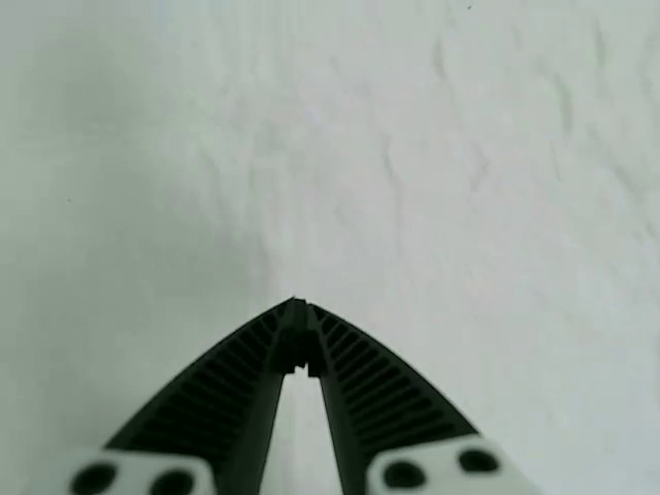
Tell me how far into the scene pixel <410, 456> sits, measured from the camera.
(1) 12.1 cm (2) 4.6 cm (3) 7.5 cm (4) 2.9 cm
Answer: (3) 7.5 cm
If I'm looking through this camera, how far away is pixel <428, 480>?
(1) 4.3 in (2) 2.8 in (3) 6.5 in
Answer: (2) 2.8 in
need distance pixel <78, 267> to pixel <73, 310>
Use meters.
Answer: 0.019 m
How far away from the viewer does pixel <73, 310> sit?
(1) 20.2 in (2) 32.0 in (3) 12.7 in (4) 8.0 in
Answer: (4) 8.0 in
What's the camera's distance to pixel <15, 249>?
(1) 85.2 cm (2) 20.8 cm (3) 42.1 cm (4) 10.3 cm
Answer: (2) 20.8 cm
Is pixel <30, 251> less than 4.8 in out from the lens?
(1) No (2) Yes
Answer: (1) No
